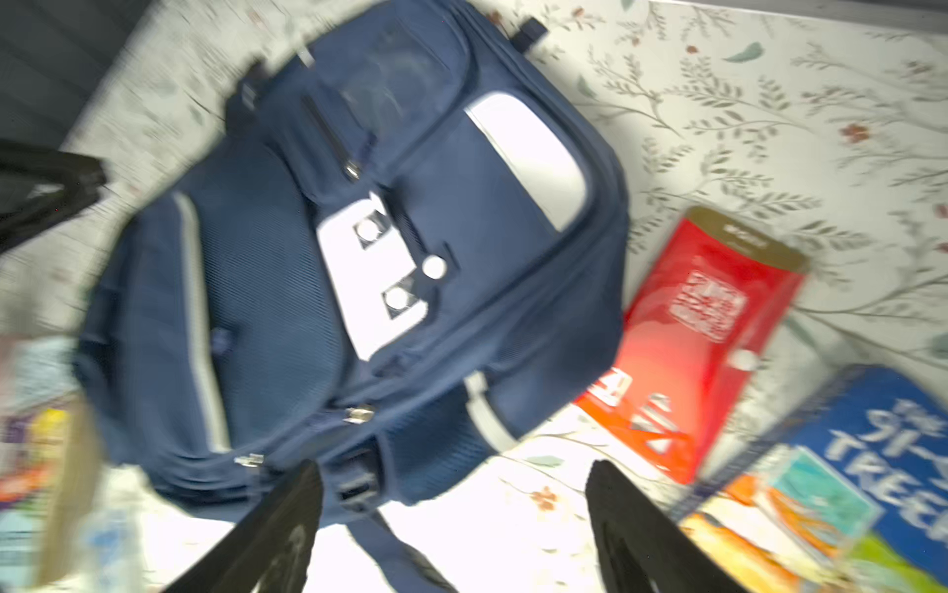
Q: Seen from the wrist camera, is moving the navy student bag at (357, 305) toward the book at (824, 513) a move to the right or to the left?
A: right
Q: Where is the book vertically in the frame compared to the navy student bag at (357, 305), up or down?
A: down
